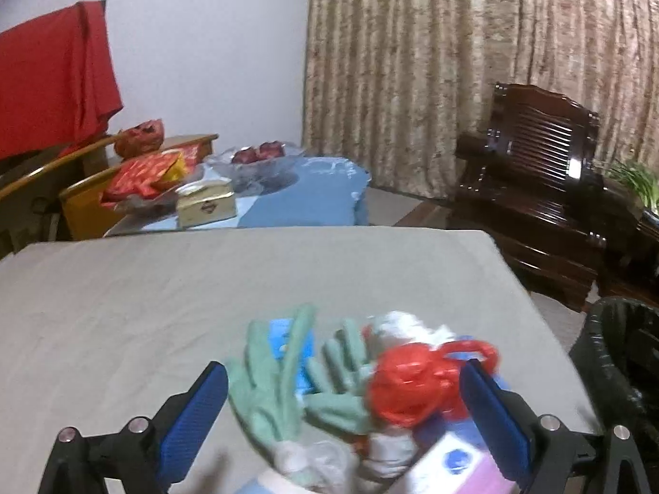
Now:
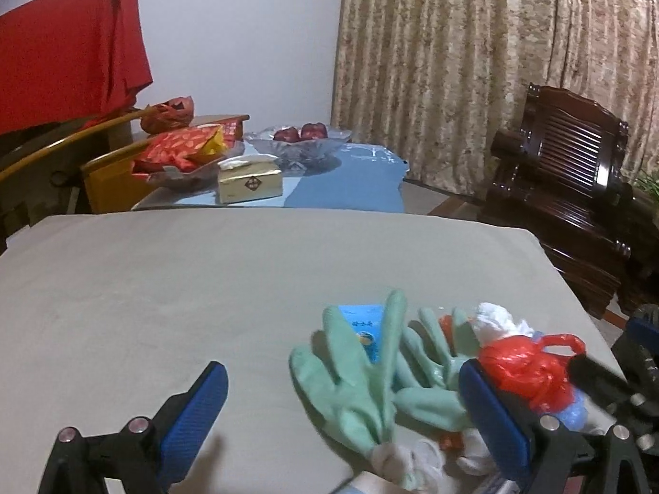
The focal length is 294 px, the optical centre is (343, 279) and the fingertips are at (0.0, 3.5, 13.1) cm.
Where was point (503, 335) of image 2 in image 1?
[405, 342]
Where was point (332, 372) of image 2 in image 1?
[250, 379]
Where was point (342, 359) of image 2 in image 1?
[258, 368]
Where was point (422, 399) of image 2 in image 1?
[328, 404]
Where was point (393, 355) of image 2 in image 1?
[291, 363]
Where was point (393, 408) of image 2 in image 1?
[299, 411]
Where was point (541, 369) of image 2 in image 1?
[436, 376]
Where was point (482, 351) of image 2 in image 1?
[379, 359]
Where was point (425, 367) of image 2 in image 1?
[340, 374]
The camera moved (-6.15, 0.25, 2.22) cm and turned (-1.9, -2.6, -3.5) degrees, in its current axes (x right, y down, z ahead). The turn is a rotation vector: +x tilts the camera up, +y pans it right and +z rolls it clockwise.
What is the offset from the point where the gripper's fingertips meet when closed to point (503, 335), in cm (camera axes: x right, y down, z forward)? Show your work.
In image 1: (405, 342)
Lens distortion: too large to triangulate
Estimated depth ≈ 18.4 cm
Right of the camera ≈ 11.4 cm
Down from the camera ≈ 4.0 cm
Offset = (right, down, depth) - fingertips = (11.4, 4.0, 18.4) - (0.0, 3.5, 13.1) = (11.4, 0.5, 5.3) cm
Would closing now pinch that exact spot? no
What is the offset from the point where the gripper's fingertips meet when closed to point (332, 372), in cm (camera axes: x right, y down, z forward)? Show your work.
In image 1: (250, 379)
Lens distortion: too large to triangulate
Estimated depth ≈ 20.5 cm
Right of the camera ≈ -0.8 cm
Down from the camera ≈ 6.8 cm
Offset = (right, down, depth) - fingertips = (-0.8, 6.8, 20.5) - (0.0, 3.5, 13.1) = (-0.8, 3.3, 7.4) cm
Would closing now pinch that exact spot? no
